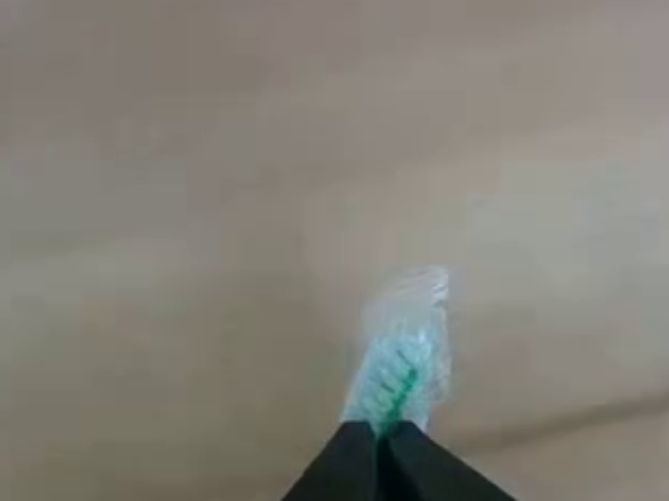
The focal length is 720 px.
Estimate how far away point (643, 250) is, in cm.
12.2
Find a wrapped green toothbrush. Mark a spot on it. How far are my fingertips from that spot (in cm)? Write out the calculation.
Where the fingertips would meet: pixel (390, 458), depth ≈ 10.9 cm
Wrapped green toothbrush: pixel (396, 355), depth ≈ 12.0 cm
Forward = object depth - fingertip depth = 12.0 - 10.9 = 1.1 cm
Right of the fingertips ≈ 0.2 cm
Down from the fingertips ≈ -1.5 cm
Straight-line distance = √(forward² + right² + down²) = √(1.1² + 0.2² + (-1.5)²) = 1.9 cm
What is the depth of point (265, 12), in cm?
11.2
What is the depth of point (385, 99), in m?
0.115
